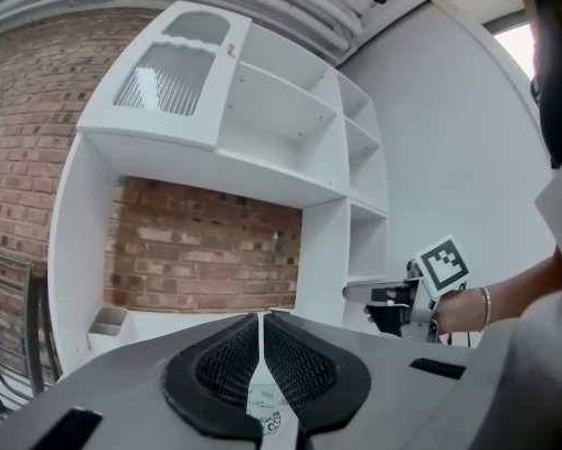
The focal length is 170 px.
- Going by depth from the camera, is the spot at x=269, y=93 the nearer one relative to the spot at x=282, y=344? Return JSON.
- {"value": false}
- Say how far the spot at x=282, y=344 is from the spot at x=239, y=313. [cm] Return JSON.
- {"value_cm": 61.9}
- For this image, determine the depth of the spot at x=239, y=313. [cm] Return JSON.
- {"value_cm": 60.5}
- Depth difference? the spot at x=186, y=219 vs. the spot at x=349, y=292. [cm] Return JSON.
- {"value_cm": 27.6}
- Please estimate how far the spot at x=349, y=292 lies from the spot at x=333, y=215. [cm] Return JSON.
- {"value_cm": 33.5}
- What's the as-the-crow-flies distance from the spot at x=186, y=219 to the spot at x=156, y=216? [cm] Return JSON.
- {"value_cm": 10.6}
